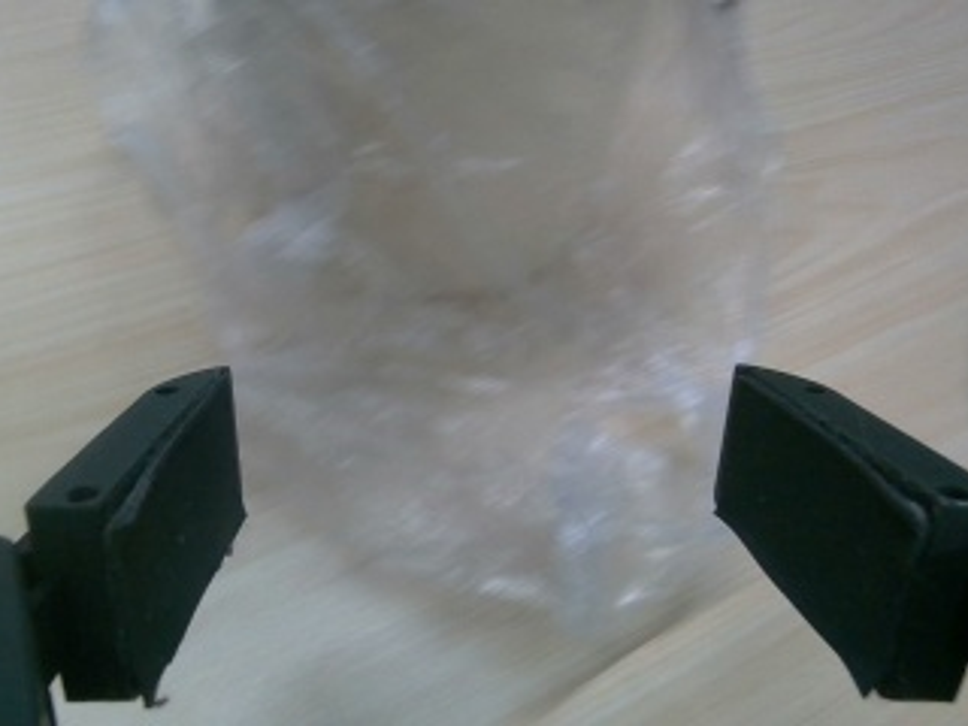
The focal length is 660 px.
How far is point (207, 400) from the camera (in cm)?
8.6
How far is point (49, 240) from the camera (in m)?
0.23
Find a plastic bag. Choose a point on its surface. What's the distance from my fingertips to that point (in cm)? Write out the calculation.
Where the fingertips would meet: at (470, 406), depth ≈ 11.4 cm
Plastic bag: at (455, 173), depth ≈ 25.5 cm
Forward = object depth − fingertip depth = 25.5 − 11.4 = 14.1 cm
Right of the fingertips ≈ 0.6 cm
Down from the fingertips ≈ -8.1 cm
Total distance = √(forward² + right² + down²) = √(14.1² + 0.6² + (-8.1)²) = 16.3 cm
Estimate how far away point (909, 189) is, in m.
0.27
